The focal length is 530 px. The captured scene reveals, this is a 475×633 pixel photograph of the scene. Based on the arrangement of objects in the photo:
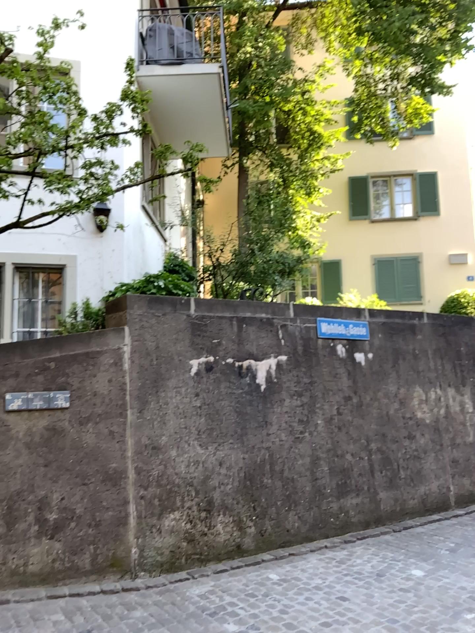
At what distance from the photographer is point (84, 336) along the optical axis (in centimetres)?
400

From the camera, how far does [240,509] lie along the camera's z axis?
4496 millimetres

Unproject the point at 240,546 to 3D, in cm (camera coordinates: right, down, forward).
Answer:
(1, 194, 443)

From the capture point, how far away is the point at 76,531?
3699mm

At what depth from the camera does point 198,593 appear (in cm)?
360

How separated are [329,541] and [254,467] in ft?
3.22

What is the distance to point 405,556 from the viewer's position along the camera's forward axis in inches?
177

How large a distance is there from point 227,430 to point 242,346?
769 mm

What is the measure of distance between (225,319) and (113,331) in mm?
1080

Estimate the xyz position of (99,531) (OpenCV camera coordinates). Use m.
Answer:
(-0.99, 1.54, 3.76)

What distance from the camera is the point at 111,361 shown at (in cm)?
406

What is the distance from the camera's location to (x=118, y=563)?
3.80 meters

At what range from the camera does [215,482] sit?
440cm

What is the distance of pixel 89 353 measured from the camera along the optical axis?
3.99 metres

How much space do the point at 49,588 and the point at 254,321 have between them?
266 centimetres

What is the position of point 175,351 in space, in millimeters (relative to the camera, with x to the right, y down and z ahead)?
(-523, 303, 4414)
